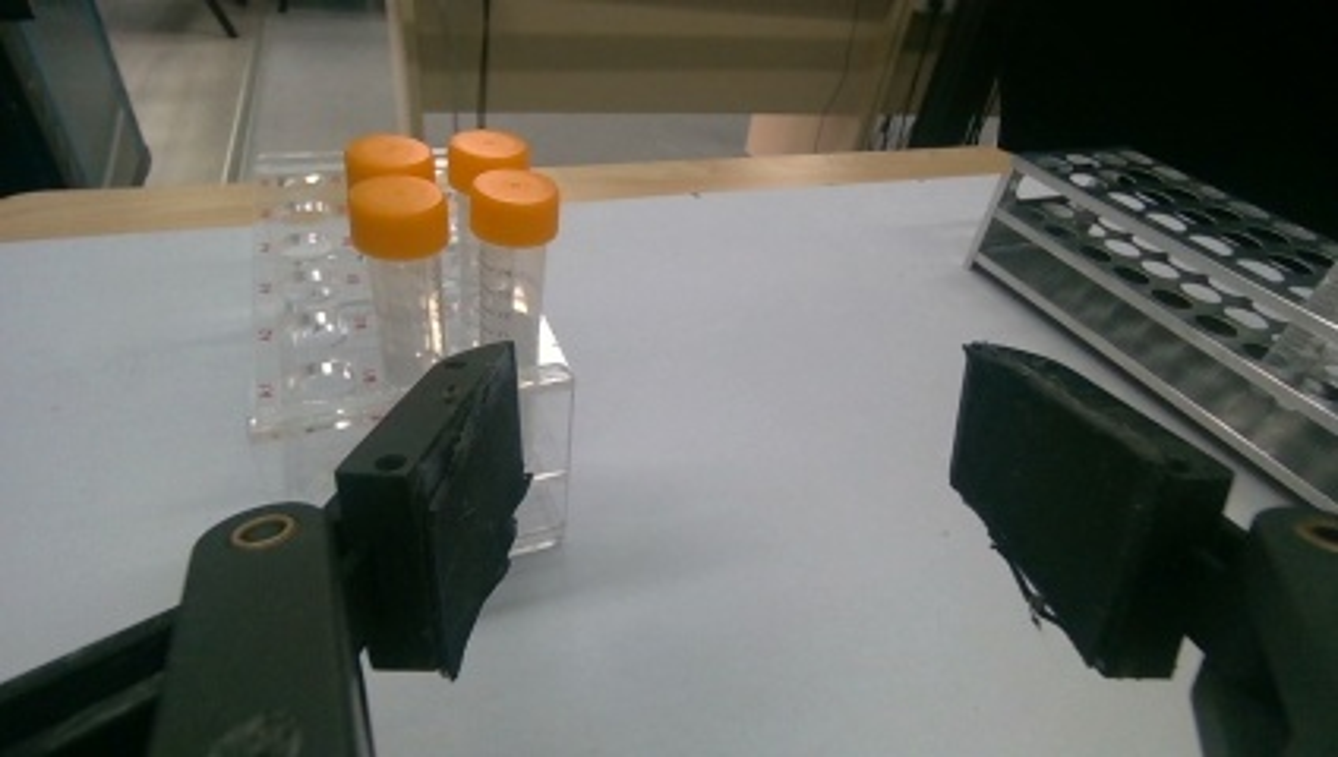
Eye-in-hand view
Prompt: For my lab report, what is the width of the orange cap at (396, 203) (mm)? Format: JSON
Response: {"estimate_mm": 19}

